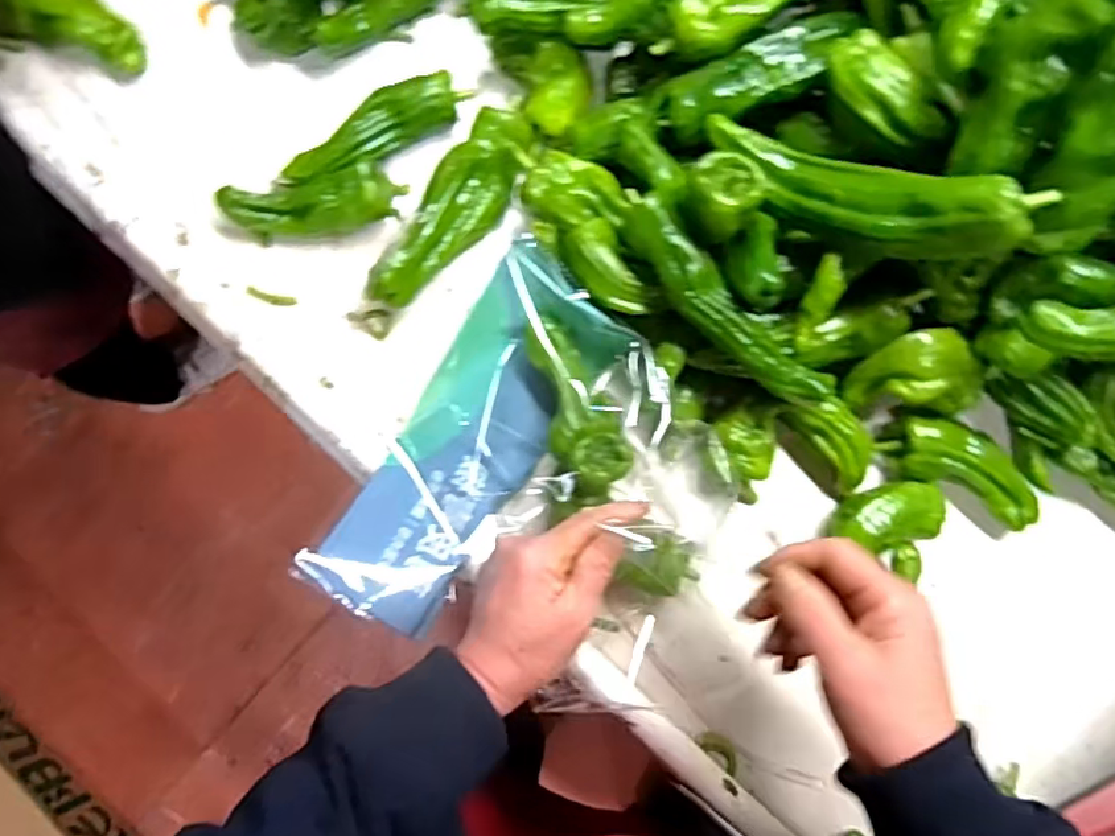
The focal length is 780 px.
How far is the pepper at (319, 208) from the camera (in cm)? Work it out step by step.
Edge pixels: (224, 223), (400, 191)
True size ≈ 12.0 cm
Apparent size = sqrt((400 - 224)^2 + (223 - 191)^2) = 179 px
Depth = focal length * true size / apparent size = 780 * 12.0 / 179 = 52.3 cm
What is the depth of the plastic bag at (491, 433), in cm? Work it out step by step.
Edge pixels: (622, 325), (407, 638)
True size ≈ 24.1 cm
Apparent size = sqrt((622 - 407)^2 + (638 - 325)^2) = 380 px
Depth = focal length * true size / apparent size = 780 * 24.1 / 380 = 49.5 cm
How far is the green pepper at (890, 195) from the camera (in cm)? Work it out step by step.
Edge pixels: (712, 140), (1033, 208)
True size ≈ 18.4 cm
Apparent size = sqrt((1033 - 712)^2 + (208 - 140)^2) = 328 px
Depth = focal length * true size / apparent size = 780 * 18.4 / 328 = 43.8 cm
